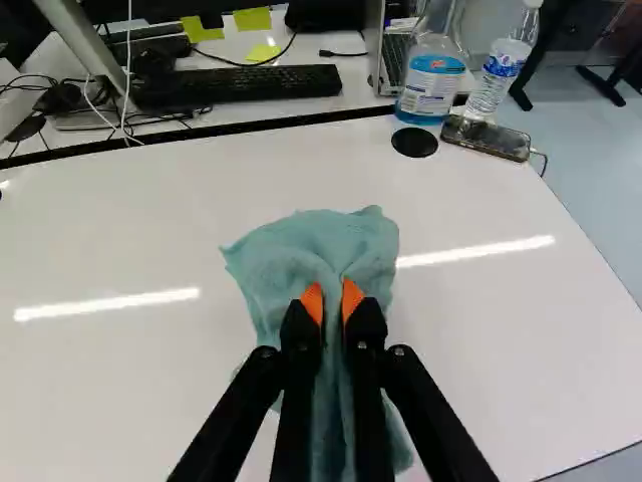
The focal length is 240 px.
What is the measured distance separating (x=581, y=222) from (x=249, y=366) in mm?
1915

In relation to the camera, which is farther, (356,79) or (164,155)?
(356,79)

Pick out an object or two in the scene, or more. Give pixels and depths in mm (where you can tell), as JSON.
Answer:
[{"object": "water bottle", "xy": [502, 61]}, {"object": "phone", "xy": [486, 138], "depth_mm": 458}, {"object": "spray bottle", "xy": [434, 71], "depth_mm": 408}, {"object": "towel", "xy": [312, 241]}, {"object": "keyboard", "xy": [241, 88], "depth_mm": 512}]

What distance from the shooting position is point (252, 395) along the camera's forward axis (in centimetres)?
10.3

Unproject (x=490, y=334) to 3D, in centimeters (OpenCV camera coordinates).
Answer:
(19.7, 10.5, 29.3)

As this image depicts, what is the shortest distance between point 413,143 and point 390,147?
4.6 cm

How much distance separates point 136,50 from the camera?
58.8 cm

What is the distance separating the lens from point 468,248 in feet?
1.161

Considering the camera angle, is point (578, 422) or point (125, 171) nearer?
point (578, 422)

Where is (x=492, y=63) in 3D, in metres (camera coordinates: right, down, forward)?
(0.280, -0.323, 0.405)

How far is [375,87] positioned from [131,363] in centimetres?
64.7

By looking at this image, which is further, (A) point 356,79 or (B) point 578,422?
(A) point 356,79

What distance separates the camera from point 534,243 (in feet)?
1.170

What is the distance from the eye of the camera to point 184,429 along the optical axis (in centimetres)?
24.4

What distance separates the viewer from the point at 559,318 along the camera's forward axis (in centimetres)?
30.1

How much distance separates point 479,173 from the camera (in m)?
0.428

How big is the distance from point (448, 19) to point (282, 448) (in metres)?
0.556

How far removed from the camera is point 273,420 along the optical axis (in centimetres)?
24.9
